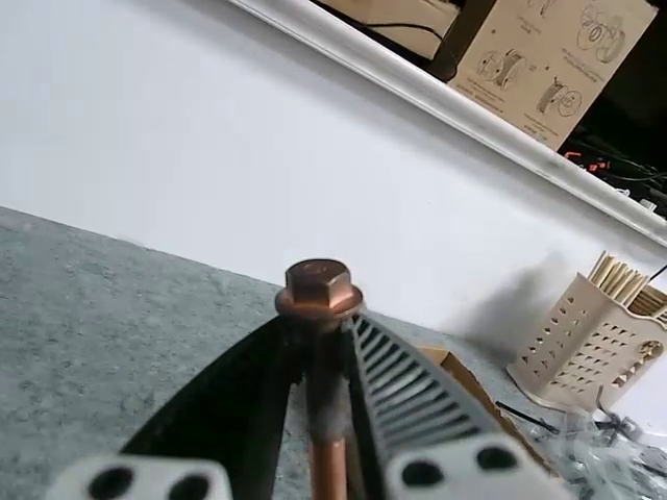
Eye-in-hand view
### Which lies at a shorter distance from the camera: the surface at <303, 447> or the surface at <589, 119>?
the surface at <303, 447>

### which of the surface at <15, 484> and the surface at <598, 345> does the camera see from farther away
the surface at <598, 345>

### Give an estimate of the distance between the surface at <15, 484> and the surface at <415, 236>. Report lengths in centimetres.
43.5 centimeters

### What's the distance to the surface at <415, 236> from the camera position (centimetres)?
55.4 centimeters

### So how far away from us is the surface at <266, 222> in this picture (centimetres)?
48.7 centimeters

### How far off is the surface at <303, 447> from the surface at <589, 119> (centimetres)?
62.8 centimeters

### Could you estimate how far the surface at <162, 263> is from the camera (centimetres)?
44.8 centimeters

